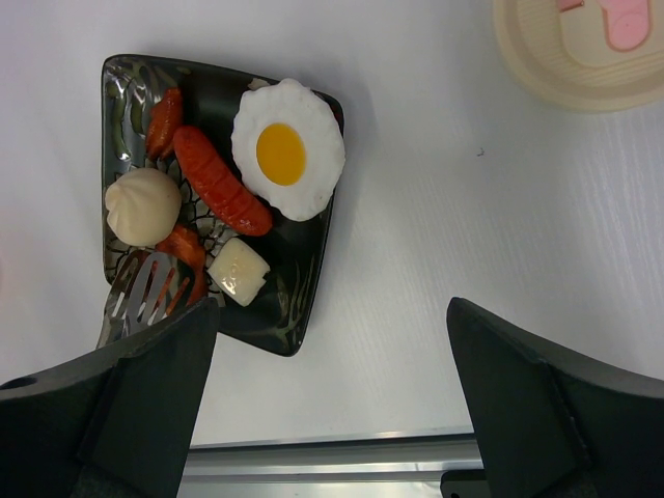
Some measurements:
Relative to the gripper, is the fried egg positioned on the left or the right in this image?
Left

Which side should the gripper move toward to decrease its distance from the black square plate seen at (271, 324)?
Left

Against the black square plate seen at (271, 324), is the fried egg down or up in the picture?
Up

